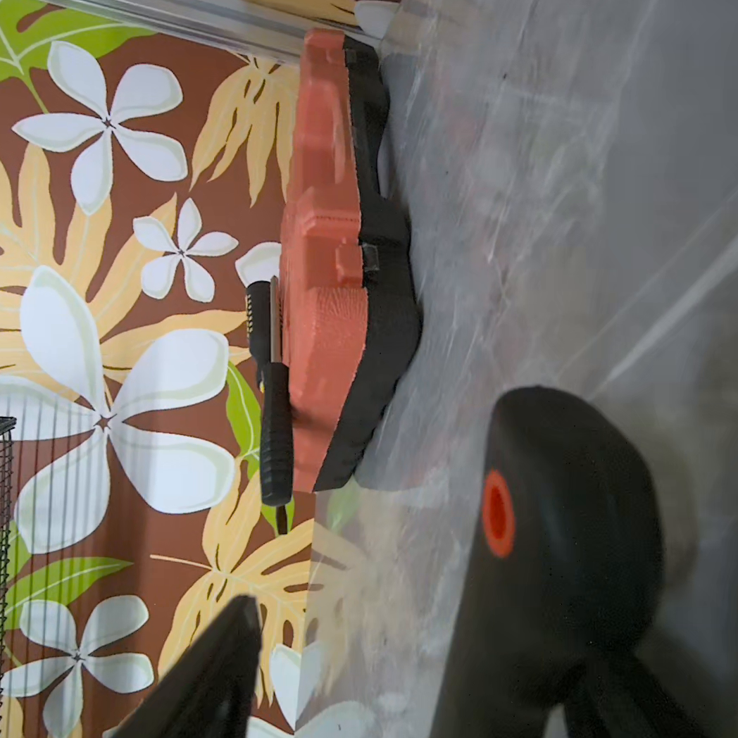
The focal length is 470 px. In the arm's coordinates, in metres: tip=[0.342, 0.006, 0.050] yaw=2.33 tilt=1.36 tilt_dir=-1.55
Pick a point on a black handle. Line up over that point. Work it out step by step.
Black handle: at (276, 422)
Where the gripper would land: (591, 610)
Offset right in the image ~ -0.146 m
Offset up in the image ~ 0.054 m
Image right, in the arm's axes = (cos(yaw), sin(yaw)) = (cos(2.33), sin(2.33)) = (-0.688, 0.725)
Image up, in the arm's axes = (-sin(yaw), cos(yaw)) = (-0.725, -0.688)
Move = offset right * image right + offset up * image up = -0.146 * (-0.688, 0.725) + 0.054 * (-0.725, -0.688) = (0.061, -0.143) m
Goal = tip + move = (0.342, 0.006) + (0.061, -0.143) = (0.403, -0.137) m
Distance to move = sqrt(0.061**2 + (-0.143)**2) = 0.155 m
Lined up to begin with (within 0.02 m)? 0.155 >= 0.02, so no
